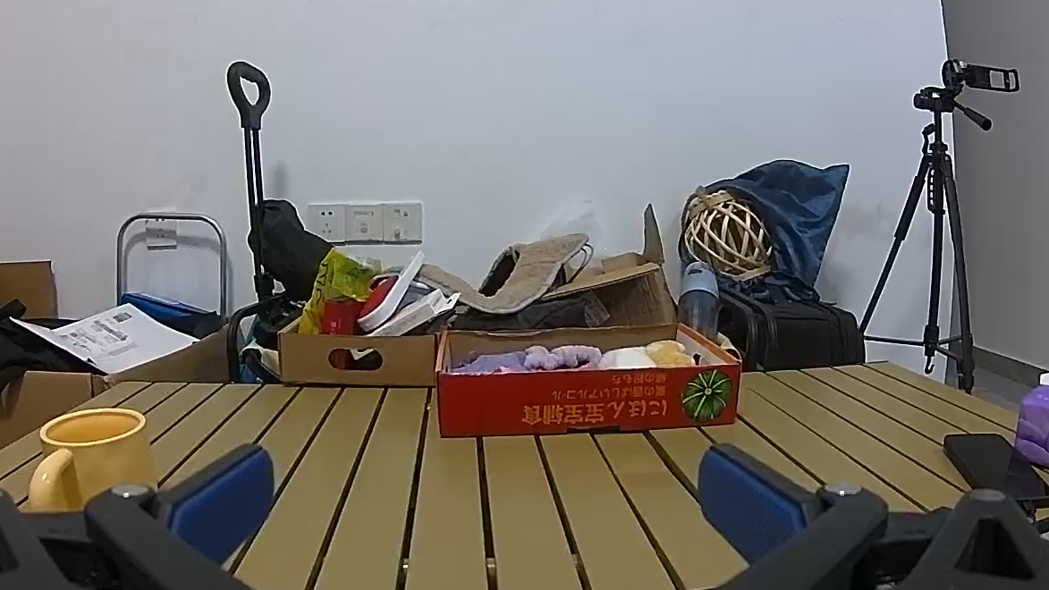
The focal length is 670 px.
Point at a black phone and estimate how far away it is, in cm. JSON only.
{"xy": [985, 458], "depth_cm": 49.3}
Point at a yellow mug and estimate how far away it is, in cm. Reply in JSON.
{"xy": [101, 446], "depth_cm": 44.2}
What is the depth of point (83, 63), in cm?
142.5
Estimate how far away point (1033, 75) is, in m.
1.891
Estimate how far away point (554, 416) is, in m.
0.694
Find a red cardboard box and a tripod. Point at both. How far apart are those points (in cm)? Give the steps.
Red cardboard box: at (648, 398), depth ≈ 69.4 cm
Tripod: at (936, 172), depth ≈ 116.9 cm
Gap in the image plane ≈ 85.7 cm
Depth gap = 116.9 − 69.4 = 47.5 cm
Total distance = √(gap in the image plane² + depth gap²) = √(85.7² + 47.5²) = 98.0 cm
